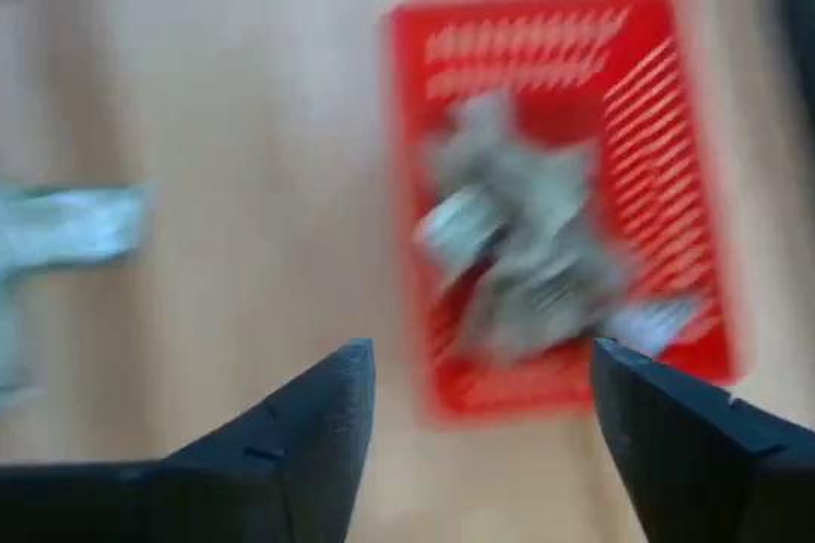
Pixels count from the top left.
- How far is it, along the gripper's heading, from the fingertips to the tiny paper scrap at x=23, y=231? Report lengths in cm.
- approx. 11.3 centimeters
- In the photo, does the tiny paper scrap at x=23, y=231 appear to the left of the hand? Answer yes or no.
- yes
